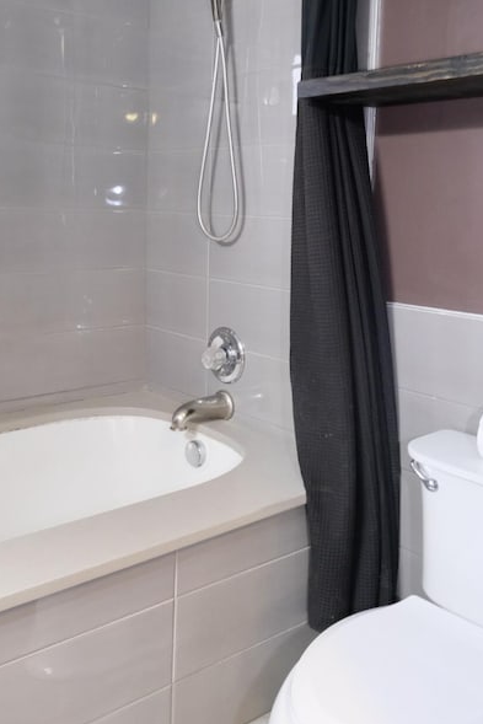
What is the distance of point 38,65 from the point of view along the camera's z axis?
2160 millimetres

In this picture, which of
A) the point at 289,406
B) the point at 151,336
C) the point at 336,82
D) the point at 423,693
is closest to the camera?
the point at 423,693

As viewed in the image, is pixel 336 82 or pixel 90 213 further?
pixel 90 213

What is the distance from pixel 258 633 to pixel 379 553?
0.36 meters

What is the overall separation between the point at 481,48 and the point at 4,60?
4.50 ft

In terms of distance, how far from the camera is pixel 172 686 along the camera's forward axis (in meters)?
1.64

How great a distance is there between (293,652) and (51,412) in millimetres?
1037

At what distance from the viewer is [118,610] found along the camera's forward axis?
150cm

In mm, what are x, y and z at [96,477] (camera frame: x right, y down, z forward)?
(-481, 379, 2371)

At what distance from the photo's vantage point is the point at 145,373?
2672mm

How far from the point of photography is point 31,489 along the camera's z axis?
2237 mm

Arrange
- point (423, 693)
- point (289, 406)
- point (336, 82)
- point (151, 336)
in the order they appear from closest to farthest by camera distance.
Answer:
point (423, 693), point (336, 82), point (289, 406), point (151, 336)

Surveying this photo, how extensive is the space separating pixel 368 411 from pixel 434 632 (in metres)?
0.53

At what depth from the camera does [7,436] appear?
2.17 metres

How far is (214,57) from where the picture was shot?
2.16 m

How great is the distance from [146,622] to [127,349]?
4.02 ft

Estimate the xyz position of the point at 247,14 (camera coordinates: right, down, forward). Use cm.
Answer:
(2, -103, 204)

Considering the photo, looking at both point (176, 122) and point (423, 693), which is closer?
point (423, 693)

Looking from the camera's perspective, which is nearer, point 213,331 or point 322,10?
point 322,10

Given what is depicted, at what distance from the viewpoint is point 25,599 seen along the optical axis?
133 centimetres

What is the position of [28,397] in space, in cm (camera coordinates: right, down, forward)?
(-71, 12, 235)

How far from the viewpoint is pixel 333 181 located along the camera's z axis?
173cm

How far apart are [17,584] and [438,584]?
87 centimetres
